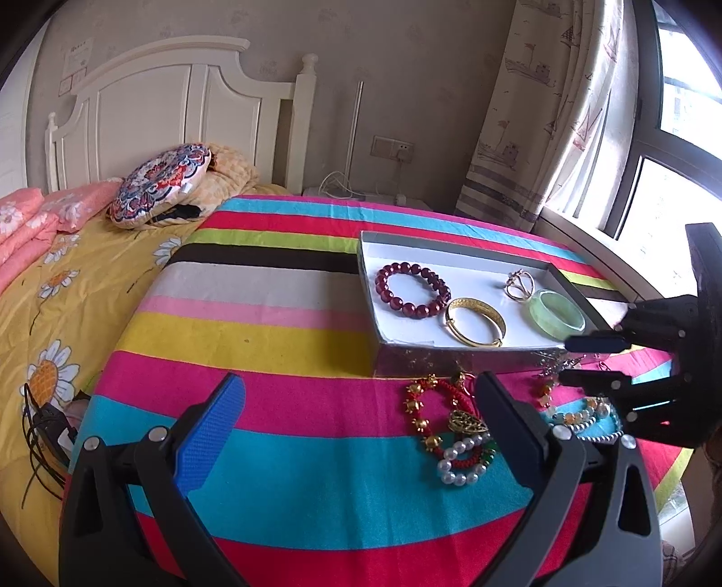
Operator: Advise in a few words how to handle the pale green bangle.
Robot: Grip it gently; avoid dropping it.
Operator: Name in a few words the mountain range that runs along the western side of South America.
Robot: The Andes
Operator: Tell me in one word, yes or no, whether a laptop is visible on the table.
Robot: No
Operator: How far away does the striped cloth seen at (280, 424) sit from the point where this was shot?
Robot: 14.5 cm or so.
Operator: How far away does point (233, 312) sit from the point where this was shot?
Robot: It's 21.3 cm away.
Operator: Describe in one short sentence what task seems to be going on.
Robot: Grippers seem to be sorting jewelry between the table and a shallow box.
